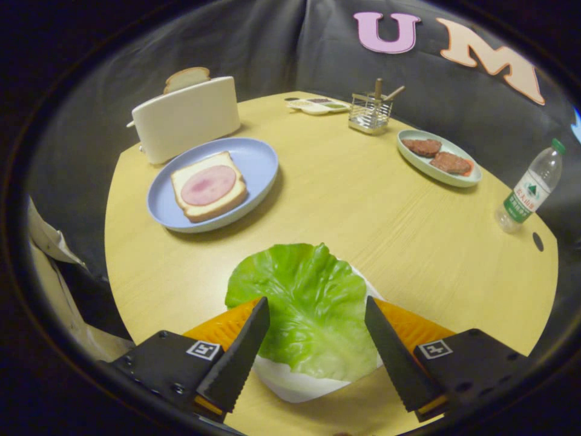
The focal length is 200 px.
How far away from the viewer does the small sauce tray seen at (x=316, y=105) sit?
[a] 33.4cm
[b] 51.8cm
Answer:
b
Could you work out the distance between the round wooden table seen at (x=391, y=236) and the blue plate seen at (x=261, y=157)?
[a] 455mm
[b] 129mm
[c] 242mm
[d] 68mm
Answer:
c
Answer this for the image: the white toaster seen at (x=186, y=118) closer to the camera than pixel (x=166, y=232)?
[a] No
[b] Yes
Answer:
a
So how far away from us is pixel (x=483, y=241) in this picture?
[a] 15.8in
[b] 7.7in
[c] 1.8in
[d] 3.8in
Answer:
b
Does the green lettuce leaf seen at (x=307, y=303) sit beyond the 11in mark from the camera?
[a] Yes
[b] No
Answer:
b
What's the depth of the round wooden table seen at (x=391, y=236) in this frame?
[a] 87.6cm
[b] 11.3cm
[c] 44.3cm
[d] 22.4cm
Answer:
d
